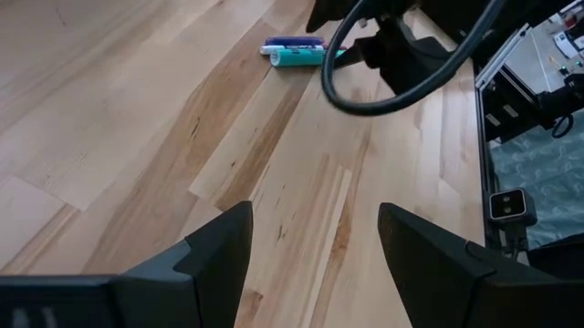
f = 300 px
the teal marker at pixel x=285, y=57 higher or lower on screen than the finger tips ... higher
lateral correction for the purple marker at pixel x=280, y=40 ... left
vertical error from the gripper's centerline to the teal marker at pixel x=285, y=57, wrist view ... up 0.057 m
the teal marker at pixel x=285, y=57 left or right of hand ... left
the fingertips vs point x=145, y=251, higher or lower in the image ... higher
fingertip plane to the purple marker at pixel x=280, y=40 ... 0.268 m
